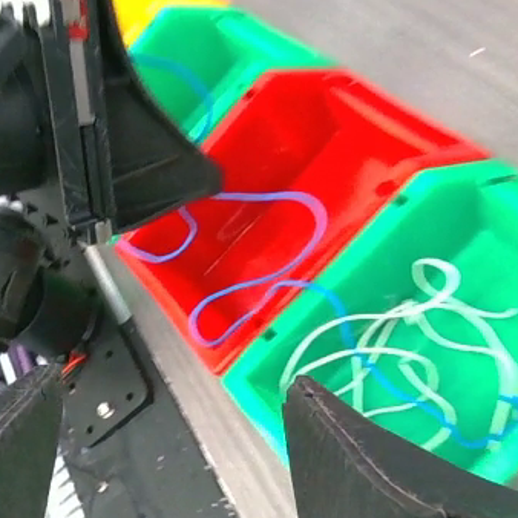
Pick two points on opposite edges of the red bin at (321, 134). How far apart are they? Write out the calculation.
True size ~ 17.6 cm
Edges: (154, 296), (393, 101)
Apparent size = sqrt((393 - 154)**2 + (296 - 101)**2) = 308 px
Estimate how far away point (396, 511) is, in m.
0.074
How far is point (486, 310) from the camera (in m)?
0.313
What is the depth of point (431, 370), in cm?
31.7
